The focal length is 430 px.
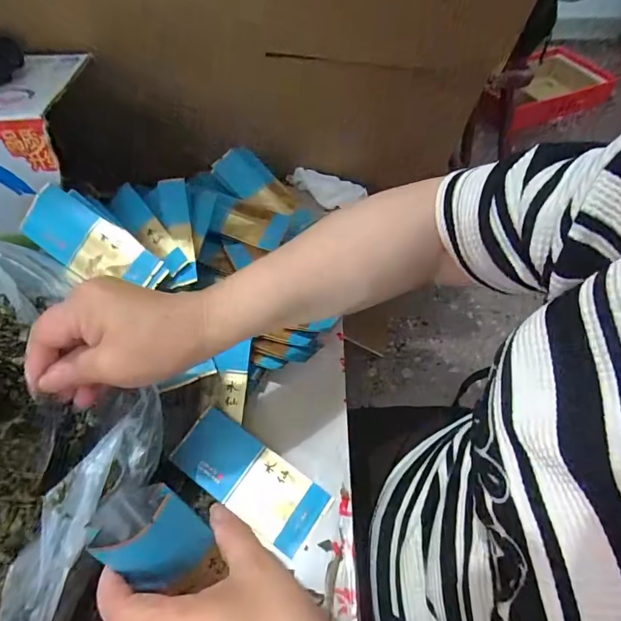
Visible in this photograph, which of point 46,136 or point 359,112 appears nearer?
point 46,136

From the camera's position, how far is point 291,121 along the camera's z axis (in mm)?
531

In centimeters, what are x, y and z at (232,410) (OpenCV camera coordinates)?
(-6.9, 8.8, 38.3)

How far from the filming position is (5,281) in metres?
0.318

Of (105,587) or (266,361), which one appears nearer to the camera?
(105,587)

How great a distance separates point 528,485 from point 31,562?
0.280 m

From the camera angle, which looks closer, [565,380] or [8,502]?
[565,380]

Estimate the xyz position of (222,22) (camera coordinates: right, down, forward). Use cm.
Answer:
(-8.2, -26.8, 40.5)

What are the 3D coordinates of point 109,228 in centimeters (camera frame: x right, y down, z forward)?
(-18.2, -7.4, 39.4)

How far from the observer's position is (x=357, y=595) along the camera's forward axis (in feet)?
1.026

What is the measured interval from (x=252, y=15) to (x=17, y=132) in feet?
0.730

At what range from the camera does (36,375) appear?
0.257 meters

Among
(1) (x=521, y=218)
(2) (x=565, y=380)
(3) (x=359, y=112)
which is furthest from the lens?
(3) (x=359, y=112)

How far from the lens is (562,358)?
0.763 ft

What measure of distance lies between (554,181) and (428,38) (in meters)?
0.224

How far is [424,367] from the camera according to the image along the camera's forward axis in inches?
44.90

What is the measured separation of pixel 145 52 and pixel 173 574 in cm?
53.5

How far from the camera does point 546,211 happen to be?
0.801 ft

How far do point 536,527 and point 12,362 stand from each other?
33.4cm

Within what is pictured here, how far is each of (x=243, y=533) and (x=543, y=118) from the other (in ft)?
1.732

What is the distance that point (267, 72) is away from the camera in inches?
17.66

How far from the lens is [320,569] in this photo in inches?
12.64

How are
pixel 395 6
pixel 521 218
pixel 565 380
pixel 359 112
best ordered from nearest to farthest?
pixel 565 380 < pixel 521 218 < pixel 395 6 < pixel 359 112
